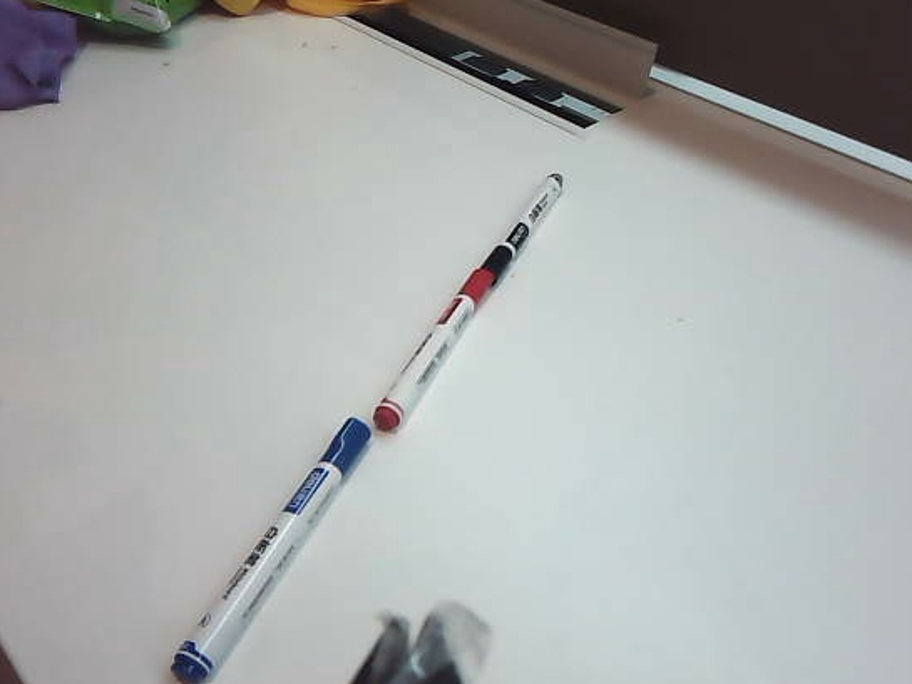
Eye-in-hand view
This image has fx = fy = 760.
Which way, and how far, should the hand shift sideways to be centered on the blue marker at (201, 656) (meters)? 0.110 meters to the left
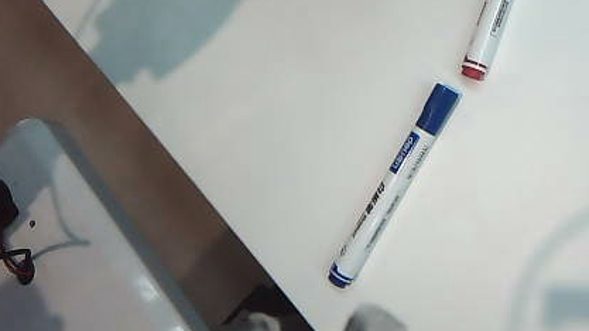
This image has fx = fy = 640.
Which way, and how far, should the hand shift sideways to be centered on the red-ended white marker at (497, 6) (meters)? 0.082 meters to the right
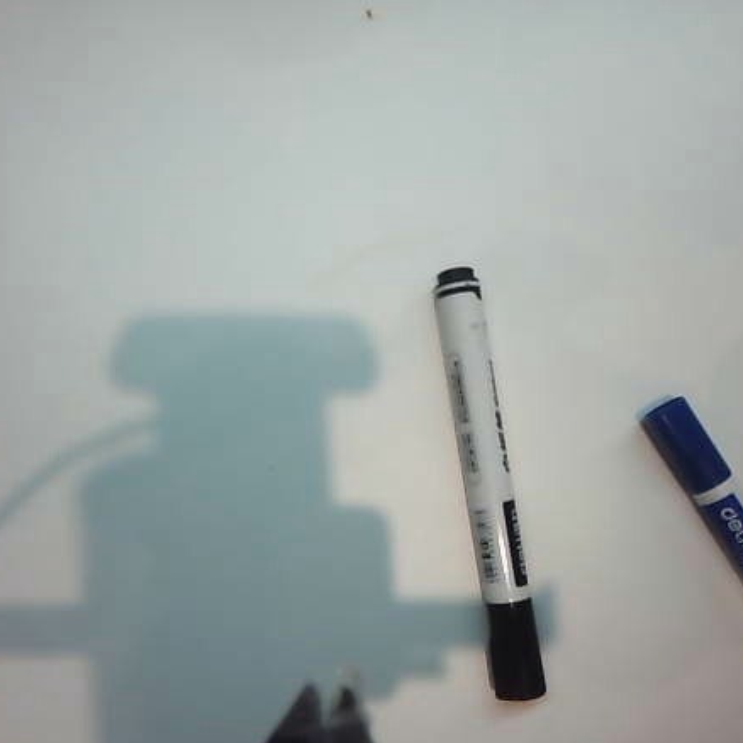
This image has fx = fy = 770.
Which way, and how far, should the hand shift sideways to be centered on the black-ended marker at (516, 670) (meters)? 0.046 meters to the right
